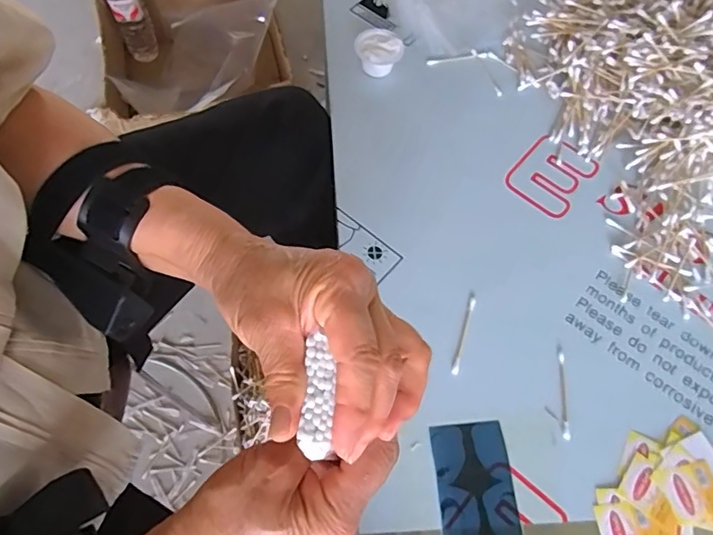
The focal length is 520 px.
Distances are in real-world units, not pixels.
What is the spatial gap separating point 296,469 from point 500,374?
244 mm

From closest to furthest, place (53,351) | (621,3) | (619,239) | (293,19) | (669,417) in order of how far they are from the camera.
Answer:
1. (53,351)
2. (669,417)
3. (619,239)
4. (621,3)
5. (293,19)

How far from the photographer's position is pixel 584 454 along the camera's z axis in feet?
1.408

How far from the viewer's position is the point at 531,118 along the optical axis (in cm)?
57.4

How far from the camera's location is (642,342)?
18.70 inches

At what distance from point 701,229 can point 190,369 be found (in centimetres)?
74.9

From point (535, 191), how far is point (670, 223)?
12.5 cm

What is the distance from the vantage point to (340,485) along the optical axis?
259 millimetres

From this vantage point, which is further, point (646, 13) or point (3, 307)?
point (646, 13)

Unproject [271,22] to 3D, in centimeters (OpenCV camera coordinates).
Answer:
(-17.7, -51.1, 106.7)

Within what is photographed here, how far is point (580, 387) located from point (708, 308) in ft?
0.500

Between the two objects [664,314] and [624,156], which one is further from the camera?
[624,156]

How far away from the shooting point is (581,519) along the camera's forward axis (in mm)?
409

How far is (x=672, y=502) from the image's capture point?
1.359 ft

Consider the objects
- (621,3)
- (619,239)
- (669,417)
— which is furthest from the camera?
(621,3)

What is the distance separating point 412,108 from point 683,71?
27.0cm

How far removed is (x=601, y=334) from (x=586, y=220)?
11.9 centimetres

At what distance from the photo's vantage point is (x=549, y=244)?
20.11 inches

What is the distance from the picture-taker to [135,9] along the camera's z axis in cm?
105.8

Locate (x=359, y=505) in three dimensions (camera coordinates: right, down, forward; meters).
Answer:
(0.001, 0.117, 0.257)

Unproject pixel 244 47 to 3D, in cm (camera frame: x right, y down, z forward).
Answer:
(-23.3, -45.8, 106.4)

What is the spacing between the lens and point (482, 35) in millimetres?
623

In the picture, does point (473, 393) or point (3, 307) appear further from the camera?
point (473, 393)
